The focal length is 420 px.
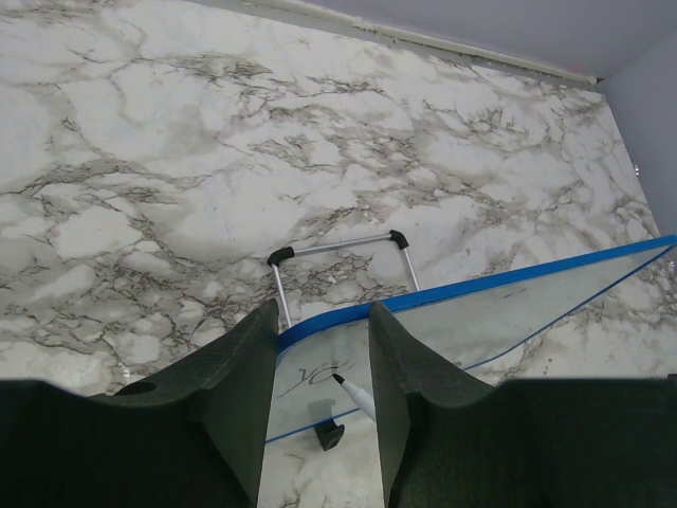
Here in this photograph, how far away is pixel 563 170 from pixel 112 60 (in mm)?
608

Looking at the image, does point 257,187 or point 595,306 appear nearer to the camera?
point 257,187

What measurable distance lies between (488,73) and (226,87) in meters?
0.41

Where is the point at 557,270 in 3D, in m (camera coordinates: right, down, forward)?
(0.111, 0.006, 0.211)

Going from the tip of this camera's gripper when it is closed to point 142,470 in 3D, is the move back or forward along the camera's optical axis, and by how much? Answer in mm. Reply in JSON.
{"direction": "back", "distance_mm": 94}

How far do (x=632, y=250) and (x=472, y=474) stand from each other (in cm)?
26.0

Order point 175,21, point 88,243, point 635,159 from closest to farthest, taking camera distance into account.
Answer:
point 88,243 → point 175,21 → point 635,159

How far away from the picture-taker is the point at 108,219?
1.069ft

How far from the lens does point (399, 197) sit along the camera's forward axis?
1.534 feet

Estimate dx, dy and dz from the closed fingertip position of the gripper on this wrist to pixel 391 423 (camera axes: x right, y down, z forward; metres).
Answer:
(0.016, 0.013, -0.068)

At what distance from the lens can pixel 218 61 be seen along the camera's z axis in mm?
415

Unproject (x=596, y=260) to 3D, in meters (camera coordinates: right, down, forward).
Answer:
(0.141, 0.001, 0.228)

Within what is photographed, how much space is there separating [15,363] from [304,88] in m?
0.36

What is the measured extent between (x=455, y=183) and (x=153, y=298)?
1.209 feet

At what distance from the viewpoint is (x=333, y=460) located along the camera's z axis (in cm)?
34.8

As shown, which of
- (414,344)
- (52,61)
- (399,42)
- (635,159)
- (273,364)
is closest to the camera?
(414,344)

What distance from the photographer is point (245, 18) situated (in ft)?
1.47

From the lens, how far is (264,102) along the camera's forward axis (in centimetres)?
42.6

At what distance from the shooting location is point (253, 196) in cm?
38.8

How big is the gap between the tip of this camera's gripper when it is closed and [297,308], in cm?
22.9

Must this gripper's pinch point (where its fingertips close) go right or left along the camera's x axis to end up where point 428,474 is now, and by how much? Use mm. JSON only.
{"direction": "right", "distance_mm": 19}

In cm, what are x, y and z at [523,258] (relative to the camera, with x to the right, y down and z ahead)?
(23.3, 0.0, 53.1)

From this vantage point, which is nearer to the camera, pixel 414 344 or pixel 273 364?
pixel 414 344

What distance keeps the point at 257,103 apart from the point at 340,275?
195 mm

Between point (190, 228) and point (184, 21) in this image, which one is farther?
point (184, 21)

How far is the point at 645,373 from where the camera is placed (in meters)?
0.57

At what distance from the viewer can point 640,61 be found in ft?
2.47
